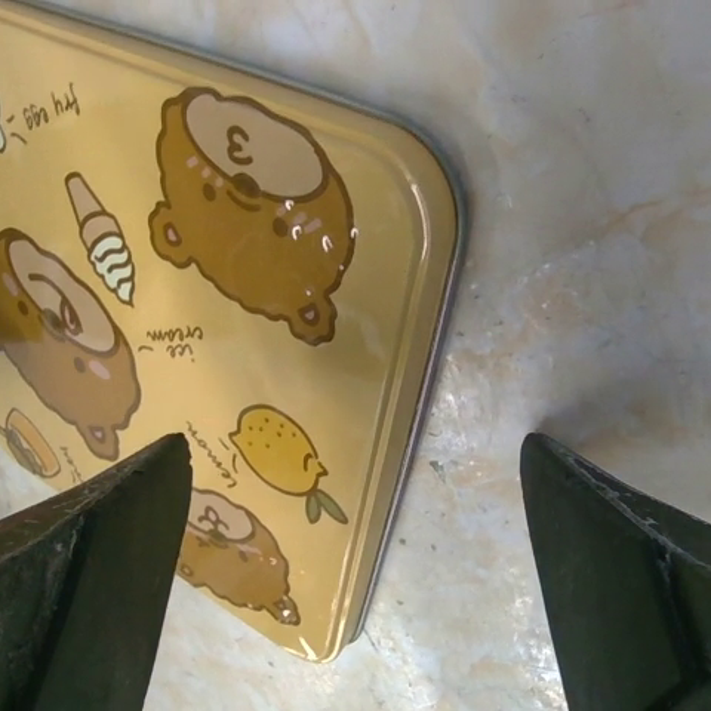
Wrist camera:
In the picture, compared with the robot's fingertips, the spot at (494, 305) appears higher.
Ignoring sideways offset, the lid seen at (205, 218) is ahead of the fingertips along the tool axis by 48 millimeters.
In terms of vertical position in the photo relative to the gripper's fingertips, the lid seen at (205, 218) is further up.
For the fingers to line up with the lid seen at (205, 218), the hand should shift 37 millimeters left.
